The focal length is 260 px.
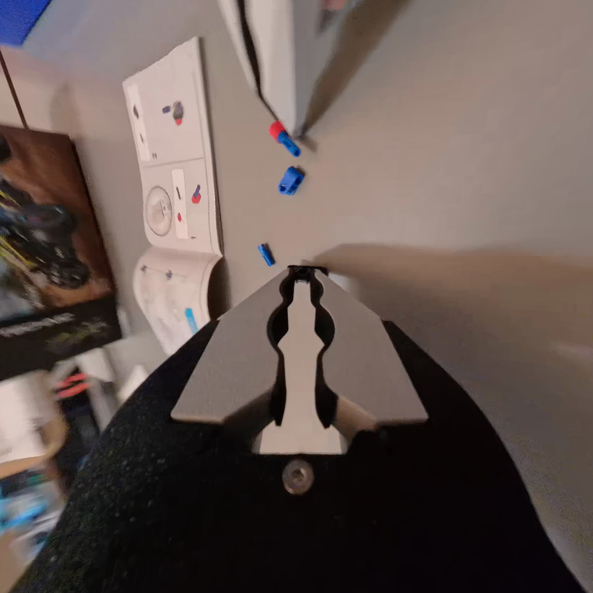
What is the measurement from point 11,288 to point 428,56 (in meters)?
0.40

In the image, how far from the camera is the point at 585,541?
114 millimetres

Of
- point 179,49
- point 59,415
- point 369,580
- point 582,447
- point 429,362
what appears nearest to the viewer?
point 369,580

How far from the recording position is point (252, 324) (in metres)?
0.10

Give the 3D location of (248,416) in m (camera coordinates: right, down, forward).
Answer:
(-0.012, 0.031, 0.066)

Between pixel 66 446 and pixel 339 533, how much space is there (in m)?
2.14

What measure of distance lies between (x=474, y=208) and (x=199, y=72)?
0.607 feet

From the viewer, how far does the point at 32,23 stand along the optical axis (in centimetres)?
28.1

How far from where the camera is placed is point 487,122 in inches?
3.90

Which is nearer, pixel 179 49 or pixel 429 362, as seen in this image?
pixel 429 362

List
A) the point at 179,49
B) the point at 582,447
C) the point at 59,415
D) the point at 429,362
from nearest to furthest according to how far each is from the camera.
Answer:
the point at 429,362 → the point at 582,447 → the point at 179,49 → the point at 59,415

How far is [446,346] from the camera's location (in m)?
0.13

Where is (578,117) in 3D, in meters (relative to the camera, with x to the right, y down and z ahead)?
(0.095, -0.060, 0.086)

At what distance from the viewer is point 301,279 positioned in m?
0.15

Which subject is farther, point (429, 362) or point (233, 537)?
point (429, 362)

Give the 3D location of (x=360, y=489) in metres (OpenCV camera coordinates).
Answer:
(0.012, 0.036, 0.047)

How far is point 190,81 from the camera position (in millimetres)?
178

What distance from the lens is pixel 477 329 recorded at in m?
0.12

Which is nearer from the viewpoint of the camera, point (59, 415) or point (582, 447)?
point (582, 447)

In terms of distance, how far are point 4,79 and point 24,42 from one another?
12.3 centimetres

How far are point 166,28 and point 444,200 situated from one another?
0.22 meters

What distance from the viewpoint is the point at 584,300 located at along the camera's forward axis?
0.315ft

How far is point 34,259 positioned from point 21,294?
3.9 centimetres
